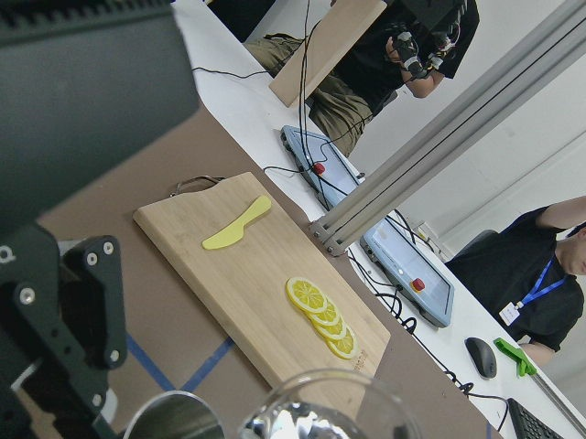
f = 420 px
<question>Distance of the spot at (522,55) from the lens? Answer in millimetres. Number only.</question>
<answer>507</answer>
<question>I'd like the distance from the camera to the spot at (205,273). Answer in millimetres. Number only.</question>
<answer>455</answer>
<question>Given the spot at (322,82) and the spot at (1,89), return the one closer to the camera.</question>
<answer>spot at (1,89)</answer>
